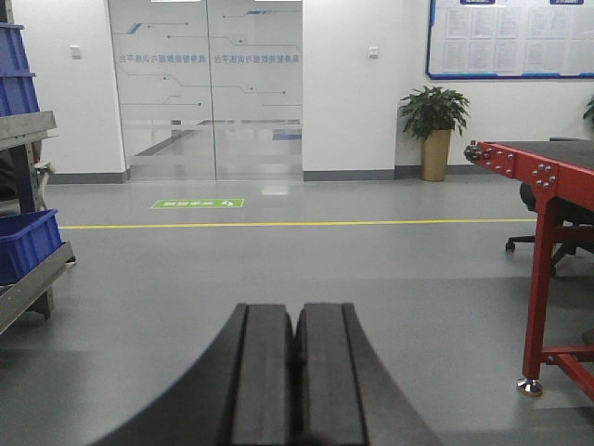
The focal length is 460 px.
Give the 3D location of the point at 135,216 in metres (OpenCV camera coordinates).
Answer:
(-1.134, 0.110, 3.463)

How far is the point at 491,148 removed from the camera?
1830 mm

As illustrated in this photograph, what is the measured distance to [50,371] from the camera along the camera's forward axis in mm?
1627

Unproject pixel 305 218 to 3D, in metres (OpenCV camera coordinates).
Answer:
(0.141, 0.120, 3.342)

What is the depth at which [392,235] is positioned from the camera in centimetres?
296.4

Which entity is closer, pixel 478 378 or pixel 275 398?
pixel 275 398

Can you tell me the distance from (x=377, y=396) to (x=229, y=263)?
251.9 cm

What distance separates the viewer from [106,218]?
3420 millimetres

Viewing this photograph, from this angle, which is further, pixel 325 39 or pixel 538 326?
pixel 325 39

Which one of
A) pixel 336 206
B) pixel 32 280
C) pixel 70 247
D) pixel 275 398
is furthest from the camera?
pixel 336 206

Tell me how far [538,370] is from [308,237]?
1582 millimetres

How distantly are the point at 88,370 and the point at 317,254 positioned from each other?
4.556ft

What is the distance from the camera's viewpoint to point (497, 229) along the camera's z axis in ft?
9.922

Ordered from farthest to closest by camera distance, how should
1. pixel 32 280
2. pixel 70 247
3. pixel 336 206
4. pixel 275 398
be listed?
pixel 336 206 → pixel 70 247 → pixel 32 280 → pixel 275 398

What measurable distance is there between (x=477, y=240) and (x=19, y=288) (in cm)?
245.1

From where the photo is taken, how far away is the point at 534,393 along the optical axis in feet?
4.895

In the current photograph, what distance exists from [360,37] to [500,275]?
2.731m

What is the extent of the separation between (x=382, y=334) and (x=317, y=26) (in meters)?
3.228

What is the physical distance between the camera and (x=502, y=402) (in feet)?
4.783

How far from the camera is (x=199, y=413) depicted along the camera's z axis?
0.248 feet

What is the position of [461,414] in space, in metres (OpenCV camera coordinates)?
(0.531, 0.644, 1.407)

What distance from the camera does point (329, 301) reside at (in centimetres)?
219.4
